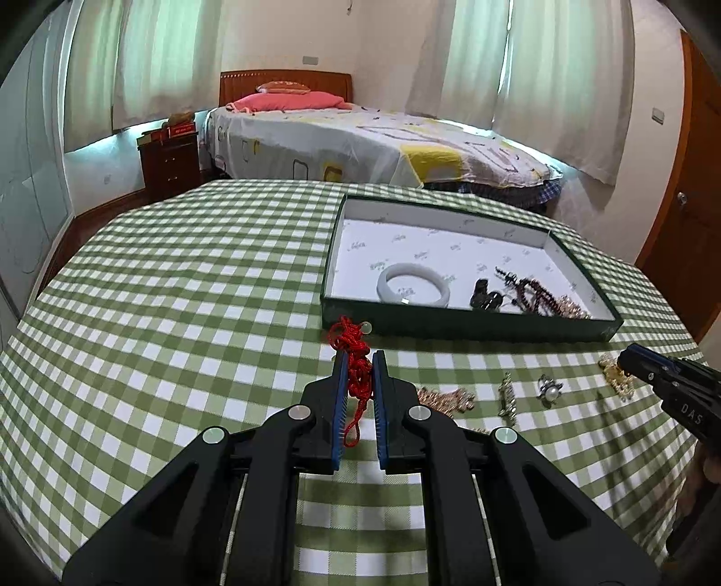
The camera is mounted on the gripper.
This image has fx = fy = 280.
Depth to point (x=239, y=162), please.
49.3 in.
Any idea how far point (x=239, y=162) is from point (x=233, y=235)?
48.0 in.
Report the point-to-point distance between point (x=373, y=205) and point (x=389, y=505).
13.2 in.
Checking: how far is point (x=254, y=101) from my camera right now?
62.0 in.
